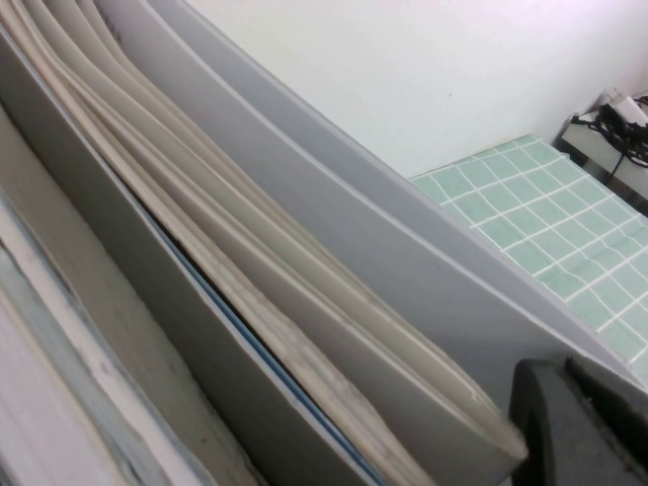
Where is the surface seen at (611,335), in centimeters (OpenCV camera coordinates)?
(30.5, 9.3, 66.6)

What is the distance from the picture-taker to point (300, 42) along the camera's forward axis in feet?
1.49

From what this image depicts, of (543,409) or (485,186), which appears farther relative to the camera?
(485,186)

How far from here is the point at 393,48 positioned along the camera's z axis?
1.762ft

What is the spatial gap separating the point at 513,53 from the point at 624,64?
410 millimetres

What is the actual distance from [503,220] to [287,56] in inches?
16.14

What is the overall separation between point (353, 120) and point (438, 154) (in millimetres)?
209

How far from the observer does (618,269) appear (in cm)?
76.5

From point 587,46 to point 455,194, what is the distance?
0.960 ft

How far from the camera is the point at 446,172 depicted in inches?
31.46

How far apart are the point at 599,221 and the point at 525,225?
0.451 ft

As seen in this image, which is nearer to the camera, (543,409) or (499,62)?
(543,409)

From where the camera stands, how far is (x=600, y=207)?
2.848 ft

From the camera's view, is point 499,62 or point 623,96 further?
point 623,96

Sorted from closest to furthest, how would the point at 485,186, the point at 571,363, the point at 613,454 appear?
the point at 613,454
the point at 571,363
the point at 485,186

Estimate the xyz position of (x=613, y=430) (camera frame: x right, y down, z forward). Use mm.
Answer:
(43, 27, 92)

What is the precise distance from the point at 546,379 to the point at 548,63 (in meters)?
0.77

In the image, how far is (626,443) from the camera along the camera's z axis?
90mm

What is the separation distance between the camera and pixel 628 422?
9.1 cm

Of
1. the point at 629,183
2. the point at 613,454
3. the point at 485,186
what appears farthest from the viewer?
the point at 629,183

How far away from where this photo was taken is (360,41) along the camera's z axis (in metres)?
0.50

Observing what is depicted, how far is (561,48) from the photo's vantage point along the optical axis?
2.583 ft

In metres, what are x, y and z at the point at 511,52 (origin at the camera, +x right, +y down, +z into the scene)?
(0.209, -0.221, 0.698)
